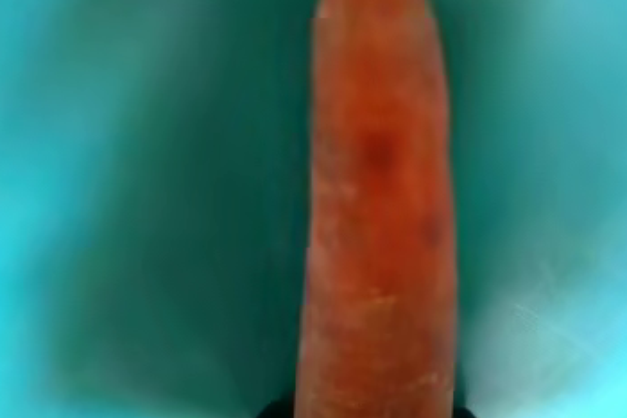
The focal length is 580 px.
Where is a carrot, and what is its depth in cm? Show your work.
Pixel: (377, 336)
Edge pixels: (310, 224), (454, 231)
Apparent span = sqrt((454 - 310)^2 + (231 - 224)^2) = 144 px
Physical span ≈ 1.8 cm
Depth = focal length * physical span / apparent span = 580 * 1.8 / 144 = 7.2 cm
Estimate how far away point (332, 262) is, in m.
0.07
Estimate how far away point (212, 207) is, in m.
0.08
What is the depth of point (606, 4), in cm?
7.3
